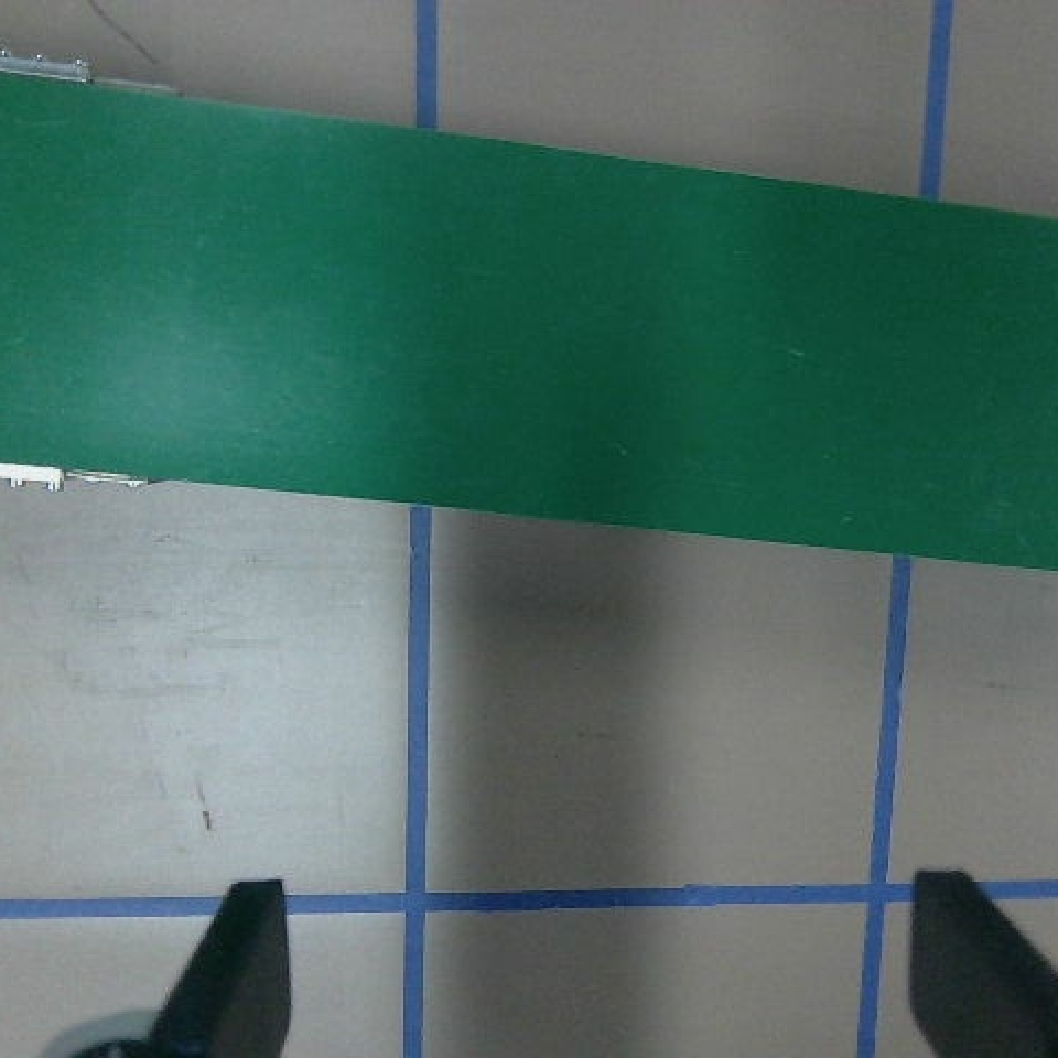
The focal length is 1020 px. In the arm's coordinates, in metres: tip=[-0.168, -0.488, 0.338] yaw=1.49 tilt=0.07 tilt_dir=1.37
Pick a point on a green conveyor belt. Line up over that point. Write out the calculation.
Green conveyor belt: pixel (139, 285)
Spot straight below the gripper: (488, 571)
Gap right in the picture ≈ -0.140 m
Gap up in the picture ≈ 0.128 m
Picture right, in the arm's axes = (cos(yaw), sin(yaw)) = (cos(1.49), sin(1.49)) = (0.081, 0.997)
Picture up, in the arm's axes = (-sin(yaw), cos(yaw)) = (-0.997, 0.081)
Move = gap right · picture right + gap up · picture up = -0.140 · (0.081, 0.997) + 0.128 · (-0.997, 0.081) = (-0.139, -0.129) m
Goal = tip + move = (-0.168, -0.488) + (-0.139, -0.129) = (-0.307, -0.617) m
Length of the move = √((-0.139)² + (-0.129)²) = 0.190 m
Lined up already (within 0.02 m)? 0.190 ≥ 0.02, so no
